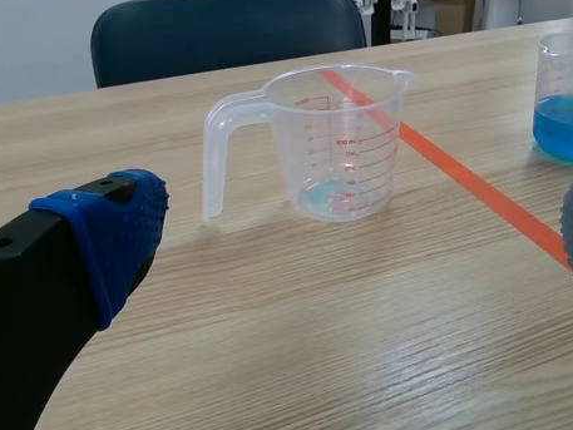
(1) From where this photo was taken, how far away is pixel (464, 272)?
Solution: 11.1 inches
(2) Find the depth of pixel (515, 267).
Solution: 11.1 inches
(3) Between pixel (297, 85) and pixel (57, 87), how much farther out is the latter?
Solution: 41.0 inches
(4) Guess how far pixel (129, 223) is from the lens.
Solution: 4.0 inches
(5) Nearer to camera: pixel (13, 301), or pixel (183, 109)?
Solution: pixel (13, 301)
